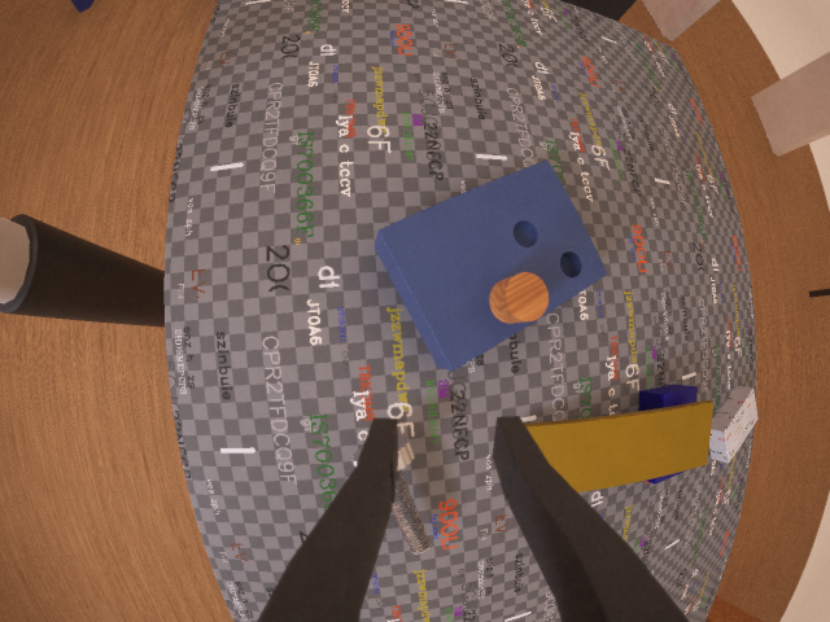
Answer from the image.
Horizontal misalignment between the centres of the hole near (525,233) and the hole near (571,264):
3.9 centimeters
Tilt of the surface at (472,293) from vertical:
90°
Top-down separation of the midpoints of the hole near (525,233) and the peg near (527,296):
4.6 centimeters
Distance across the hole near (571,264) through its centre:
1.8 centimeters
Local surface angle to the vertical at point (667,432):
76°
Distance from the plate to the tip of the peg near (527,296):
2.4 centimeters
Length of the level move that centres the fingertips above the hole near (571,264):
13.7 centimeters
